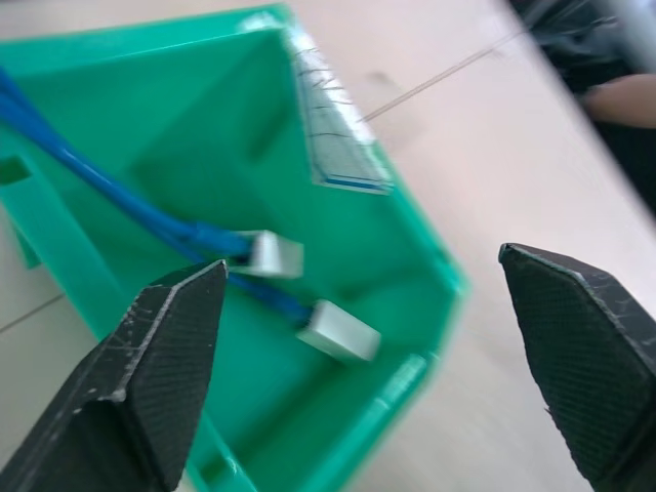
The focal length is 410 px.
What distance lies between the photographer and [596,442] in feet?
0.216

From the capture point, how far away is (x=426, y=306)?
0.181 metres

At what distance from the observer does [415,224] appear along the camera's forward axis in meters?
0.171

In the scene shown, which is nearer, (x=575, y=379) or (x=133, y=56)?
(x=575, y=379)

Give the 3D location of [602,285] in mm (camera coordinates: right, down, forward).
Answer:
(47, 7, 69)

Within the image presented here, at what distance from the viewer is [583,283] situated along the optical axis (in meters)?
0.070

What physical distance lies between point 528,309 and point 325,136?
4.49 inches

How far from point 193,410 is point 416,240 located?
11.8cm

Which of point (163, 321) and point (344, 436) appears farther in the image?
point (344, 436)

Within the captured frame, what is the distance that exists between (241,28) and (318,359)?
153 millimetres

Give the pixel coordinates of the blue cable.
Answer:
(91, 174)

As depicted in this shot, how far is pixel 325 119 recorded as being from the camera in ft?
0.555

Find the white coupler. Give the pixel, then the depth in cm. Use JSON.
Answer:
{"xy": [269, 253], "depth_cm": 19.6}

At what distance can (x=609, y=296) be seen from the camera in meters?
0.066

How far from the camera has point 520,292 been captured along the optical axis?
91mm

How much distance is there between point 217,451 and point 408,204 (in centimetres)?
11.5

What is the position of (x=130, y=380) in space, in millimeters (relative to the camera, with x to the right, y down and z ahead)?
(-28, 19, 57)

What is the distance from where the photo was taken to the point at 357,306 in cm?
20.8

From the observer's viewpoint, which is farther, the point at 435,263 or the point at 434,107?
the point at 434,107
